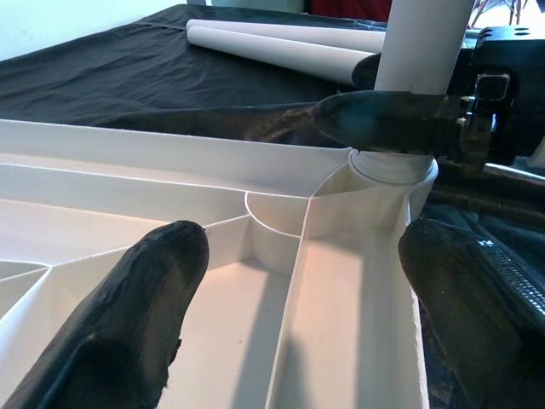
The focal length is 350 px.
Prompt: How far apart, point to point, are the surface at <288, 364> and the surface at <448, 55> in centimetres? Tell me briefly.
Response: About 14.9 cm apart.

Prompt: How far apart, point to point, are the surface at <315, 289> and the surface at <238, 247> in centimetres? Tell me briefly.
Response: About 4.7 cm apart.

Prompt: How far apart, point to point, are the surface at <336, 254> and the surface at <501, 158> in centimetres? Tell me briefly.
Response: About 9.2 cm apart.

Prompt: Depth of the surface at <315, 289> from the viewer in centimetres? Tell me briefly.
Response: The depth is 17.8 cm.

